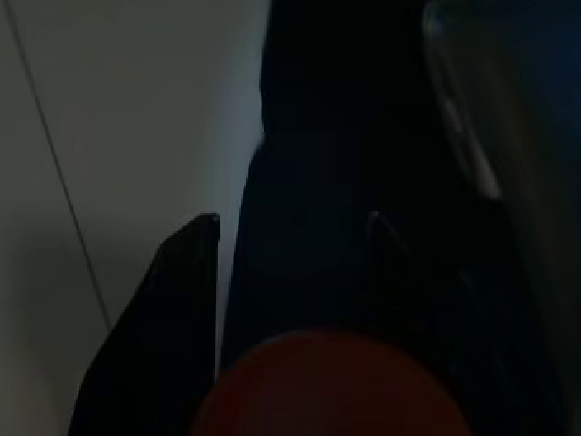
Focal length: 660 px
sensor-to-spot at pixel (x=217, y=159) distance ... 62.8 cm.
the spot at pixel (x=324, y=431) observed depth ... 6.5 cm.
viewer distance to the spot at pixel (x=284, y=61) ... 57.6 cm.
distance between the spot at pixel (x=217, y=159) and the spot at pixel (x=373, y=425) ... 57.3 cm.
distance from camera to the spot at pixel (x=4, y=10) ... 60.9 cm.
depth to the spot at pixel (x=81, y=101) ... 63.5 cm.
